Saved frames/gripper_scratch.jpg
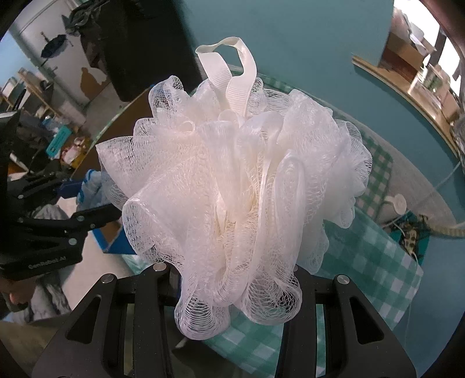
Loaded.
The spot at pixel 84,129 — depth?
1.711m or so.
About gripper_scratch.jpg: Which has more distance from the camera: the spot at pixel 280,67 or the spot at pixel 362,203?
That's the spot at pixel 280,67.
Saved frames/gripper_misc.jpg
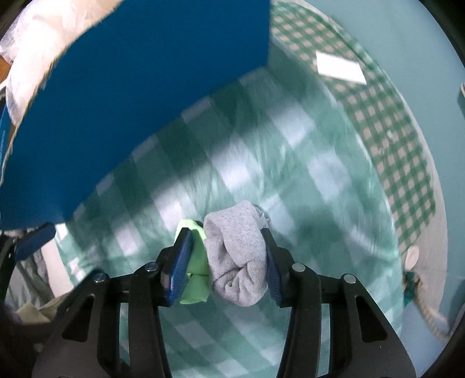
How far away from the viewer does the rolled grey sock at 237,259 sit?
It's 0.093m away.
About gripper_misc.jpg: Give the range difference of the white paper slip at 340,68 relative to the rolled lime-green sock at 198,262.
Looks like 0.350m.
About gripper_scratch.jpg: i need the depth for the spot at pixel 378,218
0.548m or so.
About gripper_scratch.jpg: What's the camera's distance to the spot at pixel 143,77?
Around 0.864m.
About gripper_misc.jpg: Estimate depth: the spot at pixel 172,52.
Estimated at 0.085m.
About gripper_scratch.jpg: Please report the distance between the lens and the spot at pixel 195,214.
0.086m, roughly.
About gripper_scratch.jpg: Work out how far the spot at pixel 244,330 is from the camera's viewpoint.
It's about 0.249m away.
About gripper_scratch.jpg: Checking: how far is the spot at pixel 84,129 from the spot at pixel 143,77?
It's about 1.568m.
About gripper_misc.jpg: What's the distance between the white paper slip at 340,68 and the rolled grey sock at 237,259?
It comes to 0.737m.
